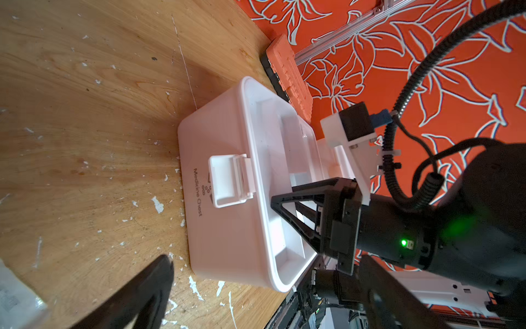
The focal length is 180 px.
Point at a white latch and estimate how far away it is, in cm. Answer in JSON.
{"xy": [231, 168], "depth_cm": 18.2}
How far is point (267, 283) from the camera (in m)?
0.170
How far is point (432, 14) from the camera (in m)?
0.608
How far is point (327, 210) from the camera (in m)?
0.189
